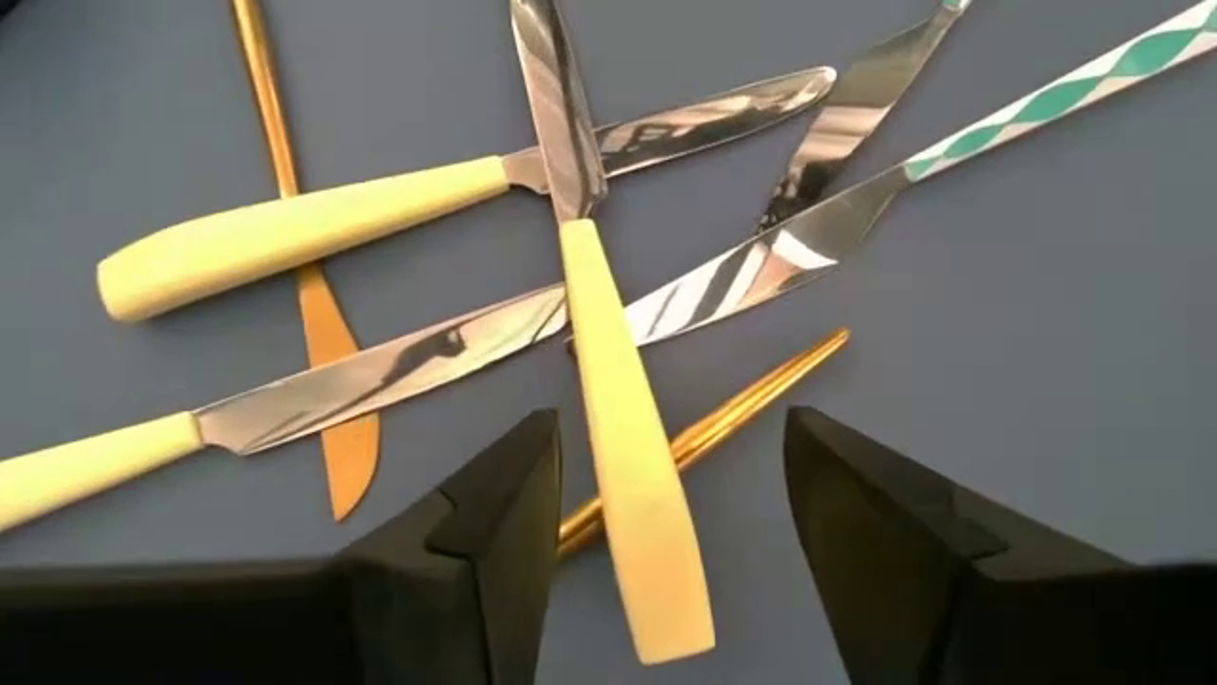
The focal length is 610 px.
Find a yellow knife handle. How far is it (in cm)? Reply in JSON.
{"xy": [649, 520], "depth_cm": 13.7}
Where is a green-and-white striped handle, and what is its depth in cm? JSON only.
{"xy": [1155, 46], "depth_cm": 18.5}
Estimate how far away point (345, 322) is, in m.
0.169
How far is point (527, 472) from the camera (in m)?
0.080
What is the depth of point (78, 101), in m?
0.188
